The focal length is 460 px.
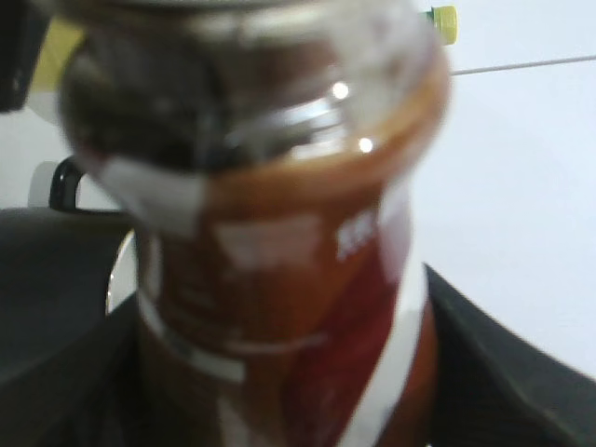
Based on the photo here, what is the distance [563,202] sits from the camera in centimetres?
30.4

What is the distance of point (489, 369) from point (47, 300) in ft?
0.493

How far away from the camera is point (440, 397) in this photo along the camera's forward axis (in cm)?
9.2

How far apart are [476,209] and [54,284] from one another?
257 millimetres

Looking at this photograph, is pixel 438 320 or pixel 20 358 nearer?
pixel 438 320

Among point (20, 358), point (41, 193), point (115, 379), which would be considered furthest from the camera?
point (41, 193)

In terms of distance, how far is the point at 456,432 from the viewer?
0.282 feet

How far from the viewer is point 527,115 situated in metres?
0.311

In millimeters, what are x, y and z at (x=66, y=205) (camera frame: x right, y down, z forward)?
(-109, -1, 215)

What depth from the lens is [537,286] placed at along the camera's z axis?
1.011ft

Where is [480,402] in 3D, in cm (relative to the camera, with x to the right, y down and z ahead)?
(2.9, 3.2, 7.5)

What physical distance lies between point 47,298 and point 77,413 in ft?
0.382

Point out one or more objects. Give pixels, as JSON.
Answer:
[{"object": "coffee bottle", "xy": [271, 251]}]

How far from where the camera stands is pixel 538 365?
75 mm

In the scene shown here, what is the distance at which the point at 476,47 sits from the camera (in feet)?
1.053

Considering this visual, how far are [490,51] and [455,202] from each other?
10.7 cm

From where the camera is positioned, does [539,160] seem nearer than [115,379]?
No

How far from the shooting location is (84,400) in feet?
0.218
